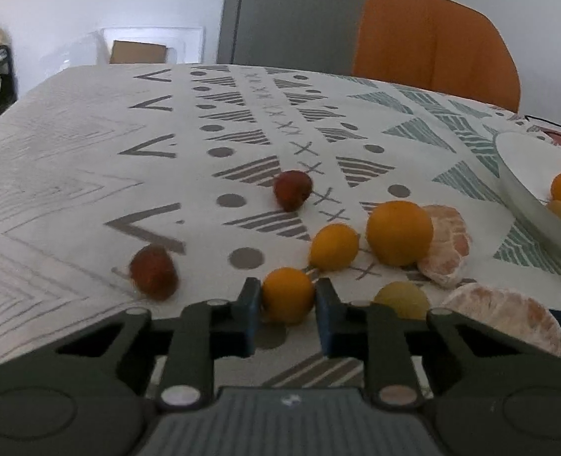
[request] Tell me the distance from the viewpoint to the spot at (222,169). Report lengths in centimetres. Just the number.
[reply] 24.6
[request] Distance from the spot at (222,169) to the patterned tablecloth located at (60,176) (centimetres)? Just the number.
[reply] 11.3
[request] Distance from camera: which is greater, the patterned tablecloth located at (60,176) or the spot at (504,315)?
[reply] patterned tablecloth located at (60,176)
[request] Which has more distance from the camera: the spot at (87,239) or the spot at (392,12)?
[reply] spot at (392,12)
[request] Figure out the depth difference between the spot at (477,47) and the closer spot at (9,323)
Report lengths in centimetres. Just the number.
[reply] 58.9
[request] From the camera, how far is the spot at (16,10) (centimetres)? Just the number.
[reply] 111.3
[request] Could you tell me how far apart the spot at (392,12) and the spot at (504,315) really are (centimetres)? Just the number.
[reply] 68.6
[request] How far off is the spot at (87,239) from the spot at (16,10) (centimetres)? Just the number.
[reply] 171.4
